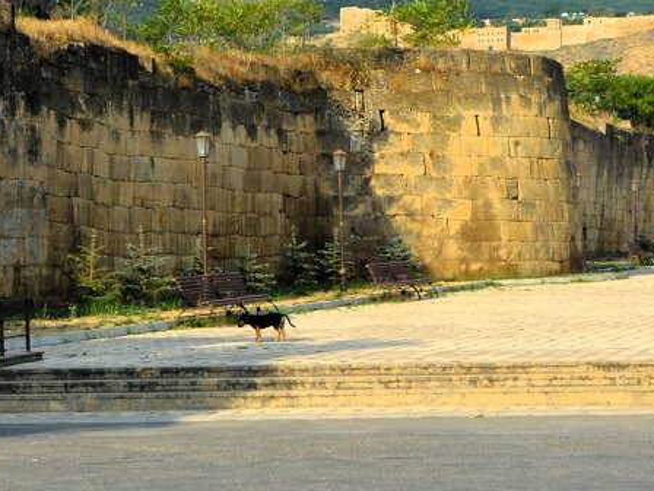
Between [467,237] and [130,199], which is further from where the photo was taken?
[467,237]

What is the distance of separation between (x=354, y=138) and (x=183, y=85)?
6.35 meters

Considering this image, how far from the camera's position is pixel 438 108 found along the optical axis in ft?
124

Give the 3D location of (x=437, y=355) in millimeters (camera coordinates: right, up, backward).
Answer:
(1433, -1432, -19926)

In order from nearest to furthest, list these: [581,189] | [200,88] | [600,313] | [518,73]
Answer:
[600,313], [200,88], [518,73], [581,189]

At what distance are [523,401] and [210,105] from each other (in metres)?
16.9

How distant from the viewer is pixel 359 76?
123 ft

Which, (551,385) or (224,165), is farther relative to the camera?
(224,165)

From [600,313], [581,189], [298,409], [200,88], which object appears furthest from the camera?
[581,189]

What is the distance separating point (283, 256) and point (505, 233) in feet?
20.5

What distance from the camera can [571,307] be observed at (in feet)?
95.9

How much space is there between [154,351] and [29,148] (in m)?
6.76

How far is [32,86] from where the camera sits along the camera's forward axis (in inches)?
1065

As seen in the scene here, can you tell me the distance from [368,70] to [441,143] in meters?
2.53

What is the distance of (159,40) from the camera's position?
3562 cm

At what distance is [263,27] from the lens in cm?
5863

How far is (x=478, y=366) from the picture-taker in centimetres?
1830

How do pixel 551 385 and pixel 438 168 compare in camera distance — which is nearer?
pixel 551 385

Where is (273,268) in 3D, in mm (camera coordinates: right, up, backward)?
(-1211, -515, -34921)

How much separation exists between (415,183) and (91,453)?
24.2 meters

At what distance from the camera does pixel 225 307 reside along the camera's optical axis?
27.7 meters

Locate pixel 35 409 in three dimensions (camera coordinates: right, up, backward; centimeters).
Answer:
(-345, -195, -1822)

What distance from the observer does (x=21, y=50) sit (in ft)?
87.7
